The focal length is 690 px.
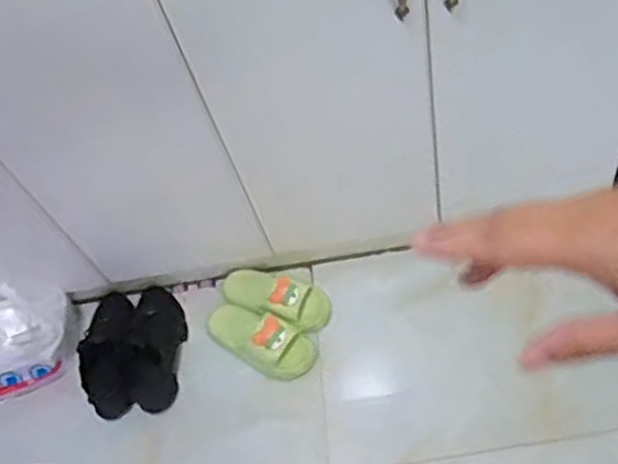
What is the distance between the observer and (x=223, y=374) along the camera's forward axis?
1.551 m

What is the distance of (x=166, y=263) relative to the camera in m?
1.601

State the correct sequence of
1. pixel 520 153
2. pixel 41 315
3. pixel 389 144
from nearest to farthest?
pixel 389 144 < pixel 520 153 < pixel 41 315

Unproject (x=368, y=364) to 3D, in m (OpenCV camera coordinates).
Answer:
(0.131, 0.286, 1.492)

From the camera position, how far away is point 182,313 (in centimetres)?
167.2

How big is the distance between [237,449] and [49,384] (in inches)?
17.37

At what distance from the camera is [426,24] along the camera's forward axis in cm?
104.1

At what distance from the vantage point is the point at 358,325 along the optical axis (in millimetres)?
1529

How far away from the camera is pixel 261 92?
115.4 centimetres

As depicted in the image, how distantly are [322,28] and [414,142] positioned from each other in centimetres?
28.2

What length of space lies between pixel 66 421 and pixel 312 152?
80.9 cm

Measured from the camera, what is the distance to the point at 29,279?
1609 millimetres

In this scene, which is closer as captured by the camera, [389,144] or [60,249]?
[389,144]

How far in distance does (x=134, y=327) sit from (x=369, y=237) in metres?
0.562

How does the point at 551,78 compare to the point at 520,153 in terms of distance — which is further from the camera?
the point at 520,153

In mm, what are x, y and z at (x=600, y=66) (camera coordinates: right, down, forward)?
(537, -305, 1232)

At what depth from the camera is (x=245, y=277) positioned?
1.576 meters

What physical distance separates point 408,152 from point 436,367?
0.487 metres

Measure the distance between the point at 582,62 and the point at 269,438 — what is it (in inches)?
37.93

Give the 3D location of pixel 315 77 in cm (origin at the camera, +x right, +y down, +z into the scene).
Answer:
(1.3, -24.8, 112.5)

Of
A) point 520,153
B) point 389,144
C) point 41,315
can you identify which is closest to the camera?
point 389,144

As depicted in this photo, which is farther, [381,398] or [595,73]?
[381,398]

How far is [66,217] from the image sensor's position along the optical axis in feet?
4.651
